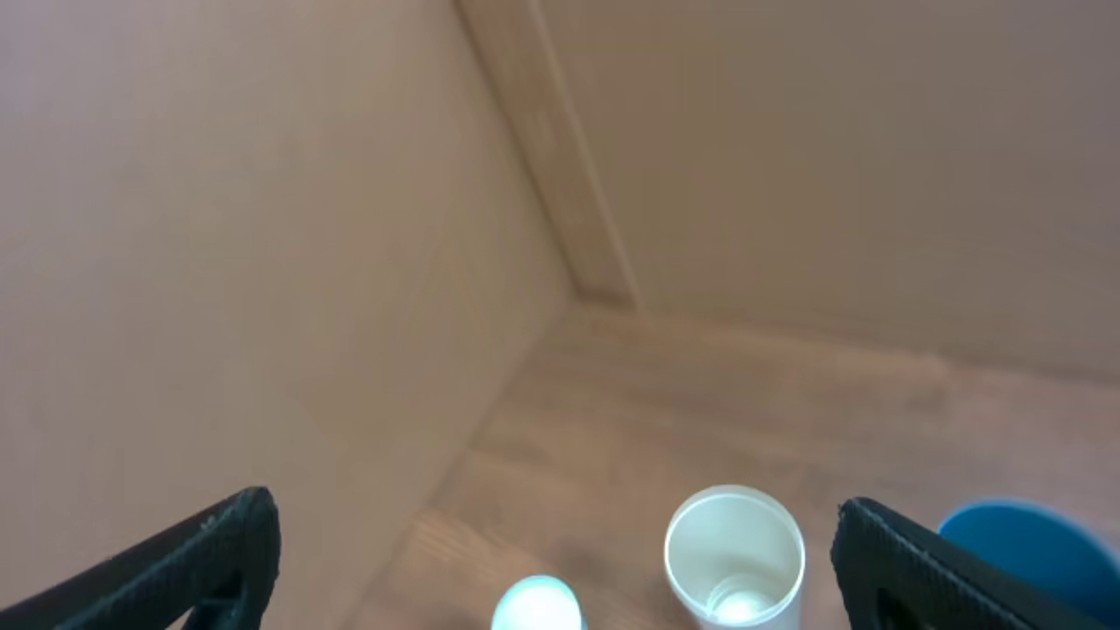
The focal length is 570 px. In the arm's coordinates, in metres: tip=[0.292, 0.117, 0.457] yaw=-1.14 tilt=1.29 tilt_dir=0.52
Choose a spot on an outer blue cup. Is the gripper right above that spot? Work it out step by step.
Outer blue cup: pixel (1024, 539)
Where the gripper would land: below the picture
Gap right in the picture ≈ 0.214 m
Gap up in the picture ≈ 0.121 m
Picture right, in the arm's axes = (cos(yaw), sin(yaw)) = (cos(-1.14), sin(-1.14)) = (0.418, -0.909)
Picture up, in the arm's axes = (-sin(yaw), cos(yaw)) = (0.909, 0.418)
Move = gap right * picture right + gap up * picture up = 0.214 * (0.418, -0.909) + 0.121 * (0.909, 0.418) = (0.199, -0.144) m
Target = tip + move = (0.292, 0.117) + (0.199, -0.144) = (0.491, -0.027) m
Distance to move = sqrt(0.199^2 + (-0.144)^2) = 0.246 m
Lined up (within 0.02 m)? 0.246 >= 0.02, so no
